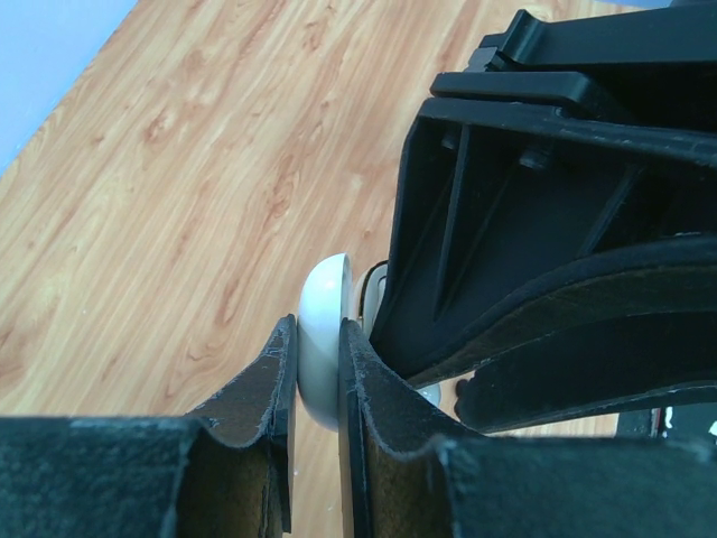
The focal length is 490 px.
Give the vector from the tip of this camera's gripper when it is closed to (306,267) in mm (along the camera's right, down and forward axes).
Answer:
(-42, -20, 338)

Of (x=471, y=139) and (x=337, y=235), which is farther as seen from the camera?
(x=337, y=235)

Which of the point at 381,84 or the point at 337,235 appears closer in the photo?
the point at 337,235

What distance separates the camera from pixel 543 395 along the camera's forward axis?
0.137 m

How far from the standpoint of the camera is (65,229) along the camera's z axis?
0.516 metres

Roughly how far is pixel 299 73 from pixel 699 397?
57.5cm

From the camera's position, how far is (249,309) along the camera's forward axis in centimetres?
47.0

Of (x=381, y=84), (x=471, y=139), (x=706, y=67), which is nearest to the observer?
(x=706, y=67)

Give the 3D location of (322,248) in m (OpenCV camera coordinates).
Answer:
(-0.038, -0.021, 0.496)

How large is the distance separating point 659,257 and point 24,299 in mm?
571

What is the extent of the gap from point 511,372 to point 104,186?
0.532 meters

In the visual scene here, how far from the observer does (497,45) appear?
0.110m

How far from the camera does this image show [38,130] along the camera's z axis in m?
0.578

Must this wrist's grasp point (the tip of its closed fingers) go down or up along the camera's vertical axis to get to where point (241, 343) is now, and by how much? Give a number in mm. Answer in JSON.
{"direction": "down", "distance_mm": 52}

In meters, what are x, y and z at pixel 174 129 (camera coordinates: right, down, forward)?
(-0.222, -0.168, 0.570)

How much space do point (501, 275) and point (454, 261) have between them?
1.3 centimetres

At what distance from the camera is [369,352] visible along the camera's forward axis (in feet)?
0.376

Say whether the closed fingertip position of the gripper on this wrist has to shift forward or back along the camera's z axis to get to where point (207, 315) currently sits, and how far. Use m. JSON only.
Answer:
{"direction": "forward", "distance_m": 0.319}

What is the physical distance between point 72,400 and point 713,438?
559 millimetres

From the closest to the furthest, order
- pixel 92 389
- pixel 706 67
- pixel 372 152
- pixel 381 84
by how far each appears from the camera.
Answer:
pixel 706 67 < pixel 92 389 < pixel 372 152 < pixel 381 84

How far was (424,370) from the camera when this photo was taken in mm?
123

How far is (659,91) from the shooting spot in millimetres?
87

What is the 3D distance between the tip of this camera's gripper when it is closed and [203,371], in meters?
0.334

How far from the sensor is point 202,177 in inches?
21.18

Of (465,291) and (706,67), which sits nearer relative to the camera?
(706,67)

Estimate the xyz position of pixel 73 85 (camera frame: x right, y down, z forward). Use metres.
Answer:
(-0.374, -0.240, 0.608)

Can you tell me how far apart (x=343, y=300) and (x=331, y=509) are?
0.316 m
